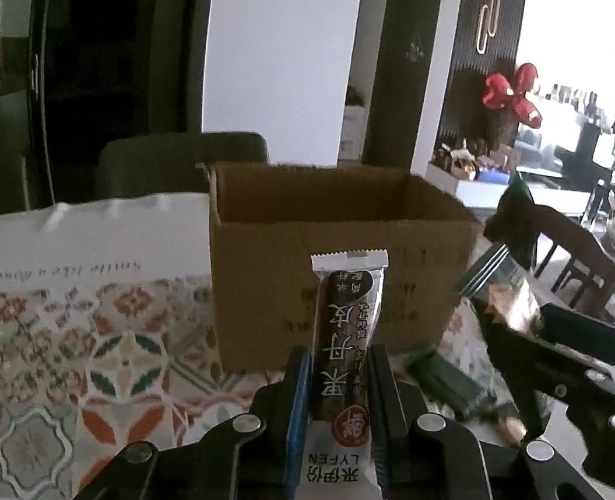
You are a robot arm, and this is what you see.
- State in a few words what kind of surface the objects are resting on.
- A table with a patterned tablecloth
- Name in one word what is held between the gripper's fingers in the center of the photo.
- Snack
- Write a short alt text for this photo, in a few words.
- Gripper holding a wrapped snack near a cardboard box
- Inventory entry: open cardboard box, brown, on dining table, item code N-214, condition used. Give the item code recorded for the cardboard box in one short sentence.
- The item code for the cardboard box is N-214.
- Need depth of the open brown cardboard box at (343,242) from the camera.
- 26.1 cm
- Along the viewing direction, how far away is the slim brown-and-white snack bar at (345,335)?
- 12.6 cm
